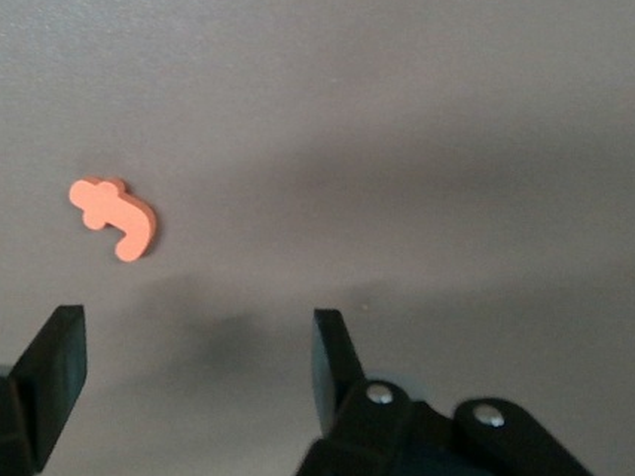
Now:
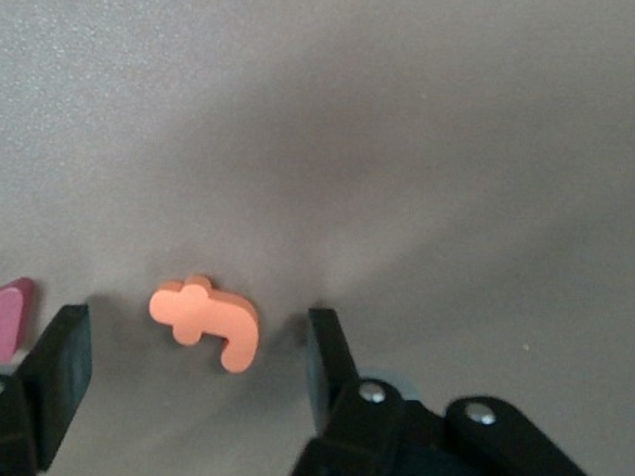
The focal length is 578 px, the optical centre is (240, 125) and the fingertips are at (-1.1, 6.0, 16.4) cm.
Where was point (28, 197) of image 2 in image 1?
out of view
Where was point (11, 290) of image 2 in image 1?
out of view
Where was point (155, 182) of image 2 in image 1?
[103, 95]
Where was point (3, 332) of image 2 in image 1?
out of view
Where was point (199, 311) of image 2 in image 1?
[108, 205]
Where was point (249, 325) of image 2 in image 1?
[145, 227]
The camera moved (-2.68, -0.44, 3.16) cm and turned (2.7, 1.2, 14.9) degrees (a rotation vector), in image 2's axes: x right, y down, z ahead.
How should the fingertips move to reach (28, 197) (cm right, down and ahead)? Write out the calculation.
Match in image 1: out of view, so can't triangulate
Estimated depth ≈ 16.2 cm
Right of the camera = (x - centre x) × depth / focal length = (28 - 240) × 16.2 / 578 = -5.9 cm
Down from the camera = (y - centre y) × depth / focal length = (197 - 125) × 16.2 / 578 = 2.0 cm
From the fingertips = (right, down, depth) - fingertips = (-5.9, 2.0, 16.2) - (-1.1, 6.0, 16.4) = (-4.8, -4.0, -0.2) cm
Between the fingers? no
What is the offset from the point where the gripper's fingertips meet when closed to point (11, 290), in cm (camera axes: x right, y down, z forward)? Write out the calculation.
Match in image 1: out of view, so can't triangulate
Estimated depth ≈ 15.5 cm
Right of the camera = (x - centre x) × depth / focal length = (11 - 240) × 15.5 / 578 = -6.1 cm
Down from the camera = (y - centre y) × depth / focal length = (290 - 125) × 15.5 / 578 = 4.4 cm
From the fingertips = (right, down, depth) - fingertips = (-6.1, 4.4, 15.5) - (-1.1, 6.0, 16.4) = (-5.0, -1.6, -0.9) cm
Between the fingers? no
